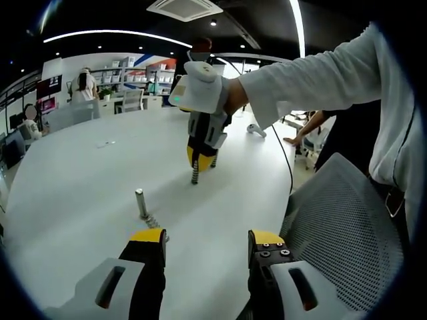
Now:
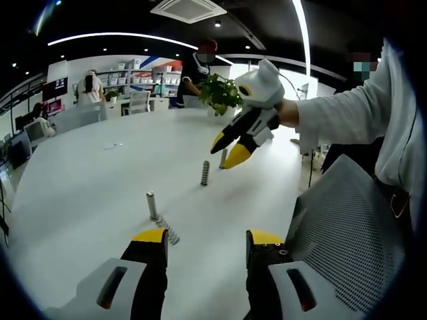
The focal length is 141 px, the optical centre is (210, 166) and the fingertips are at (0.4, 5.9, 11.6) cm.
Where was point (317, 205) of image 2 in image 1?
[310, 203]
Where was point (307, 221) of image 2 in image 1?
[300, 219]
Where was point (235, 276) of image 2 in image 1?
[234, 274]
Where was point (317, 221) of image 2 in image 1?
[311, 220]
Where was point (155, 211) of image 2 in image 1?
[145, 209]
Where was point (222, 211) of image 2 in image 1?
[215, 209]
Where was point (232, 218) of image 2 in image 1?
[224, 217]
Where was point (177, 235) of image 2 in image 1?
[167, 234]
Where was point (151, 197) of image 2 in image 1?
[140, 195]
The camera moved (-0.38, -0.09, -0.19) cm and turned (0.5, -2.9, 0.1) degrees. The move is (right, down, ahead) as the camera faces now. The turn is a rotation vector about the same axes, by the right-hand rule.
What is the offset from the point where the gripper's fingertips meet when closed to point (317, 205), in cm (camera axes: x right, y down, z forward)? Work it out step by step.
Match in image 1: (310, 203)
Lens distortion: too large to triangulate
Depth: about 23.0 cm
Right of the camera: about 22.9 cm
Down from the camera: about 8.3 cm
From the fingertips = (right, down, depth) - fingertips = (22.9, 8.3, 23.0) - (0.4, 5.9, 11.6) = (22.5, 2.4, 11.4) cm
Is that point where the fingertips would close? no
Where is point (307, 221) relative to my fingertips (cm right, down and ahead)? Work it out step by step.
Match in image 1: (300, 219)
Lens distortion: too large to triangulate
Depth: about 22.9 cm
Right of the camera: about 20.2 cm
Down from the camera: about 11.4 cm
From the fingertips = (right, down, depth) - fingertips = (20.2, 11.4, 22.9) - (0.4, 5.9, 11.6) = (19.8, 5.5, 11.3) cm
Is that point where the fingertips would close? no
